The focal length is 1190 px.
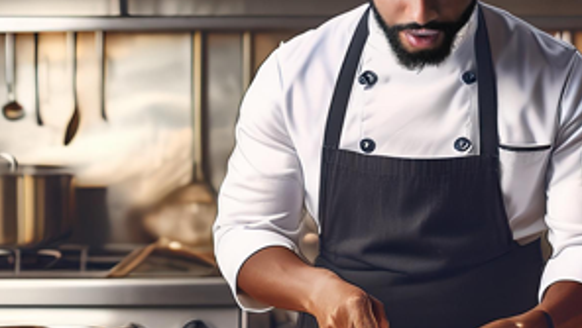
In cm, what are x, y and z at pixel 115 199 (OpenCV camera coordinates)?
(-54, 11, 374)

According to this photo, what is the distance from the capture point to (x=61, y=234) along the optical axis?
3.47m

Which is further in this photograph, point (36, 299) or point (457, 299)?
point (36, 299)

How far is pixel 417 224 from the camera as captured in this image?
7.11 feet

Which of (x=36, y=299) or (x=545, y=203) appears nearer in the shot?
(x=545, y=203)

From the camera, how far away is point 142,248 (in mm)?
3640

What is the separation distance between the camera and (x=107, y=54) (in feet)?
12.3

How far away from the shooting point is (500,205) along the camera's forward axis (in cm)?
215

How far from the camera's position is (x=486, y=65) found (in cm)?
220

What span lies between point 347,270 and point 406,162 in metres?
0.24

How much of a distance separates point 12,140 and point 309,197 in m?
1.71

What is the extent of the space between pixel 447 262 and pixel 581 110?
14.5 inches

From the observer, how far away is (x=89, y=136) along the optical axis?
148 inches

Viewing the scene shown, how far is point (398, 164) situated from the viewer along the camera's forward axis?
219 cm

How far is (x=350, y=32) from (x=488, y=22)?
0.87ft

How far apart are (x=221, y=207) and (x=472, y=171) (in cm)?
48

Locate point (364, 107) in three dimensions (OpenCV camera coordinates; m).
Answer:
(0.14, -0.11, 2.22)

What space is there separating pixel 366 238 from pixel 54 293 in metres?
1.14

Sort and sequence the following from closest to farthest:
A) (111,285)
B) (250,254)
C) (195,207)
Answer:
(250,254) → (111,285) → (195,207)

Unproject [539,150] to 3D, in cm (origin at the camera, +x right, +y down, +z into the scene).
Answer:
(45, -2, 212)

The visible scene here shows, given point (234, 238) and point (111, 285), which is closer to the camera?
point (234, 238)

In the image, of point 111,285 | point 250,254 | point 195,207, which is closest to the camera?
point 250,254

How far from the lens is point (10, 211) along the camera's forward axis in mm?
3269
